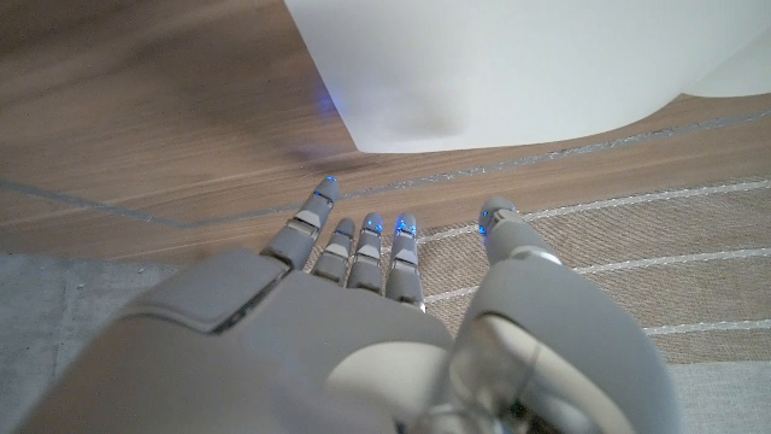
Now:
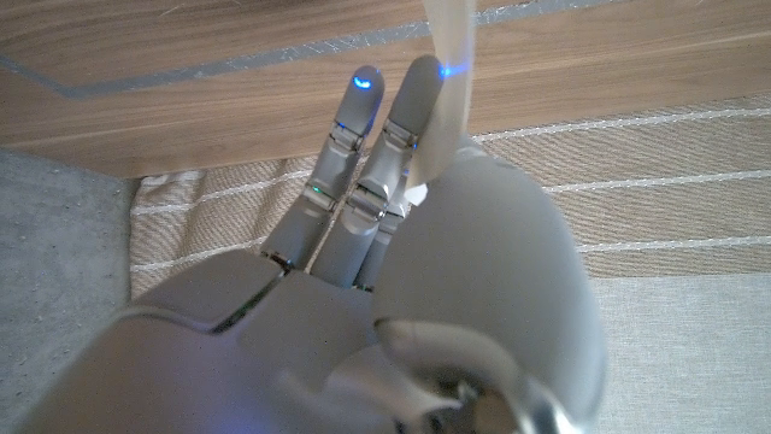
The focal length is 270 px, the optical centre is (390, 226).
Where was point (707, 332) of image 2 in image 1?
out of view
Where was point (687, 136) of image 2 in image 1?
out of view
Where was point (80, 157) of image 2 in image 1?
[165, 258]
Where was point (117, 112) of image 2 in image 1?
[218, 231]
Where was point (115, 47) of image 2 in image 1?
[246, 199]
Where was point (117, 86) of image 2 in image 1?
[230, 218]
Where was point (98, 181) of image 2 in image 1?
[173, 272]
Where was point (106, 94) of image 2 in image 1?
[217, 223]
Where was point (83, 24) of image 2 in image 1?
[228, 190]
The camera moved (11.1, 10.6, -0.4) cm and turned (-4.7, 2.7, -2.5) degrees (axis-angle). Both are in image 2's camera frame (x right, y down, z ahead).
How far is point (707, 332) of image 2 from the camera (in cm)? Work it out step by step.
Same point in image 1: out of view, so can't triangulate
Estimated depth ≈ 47.2 cm
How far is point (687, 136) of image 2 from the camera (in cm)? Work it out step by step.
Same point in image 1: out of view, so can't triangulate
Estimated depth ≈ 49.9 cm
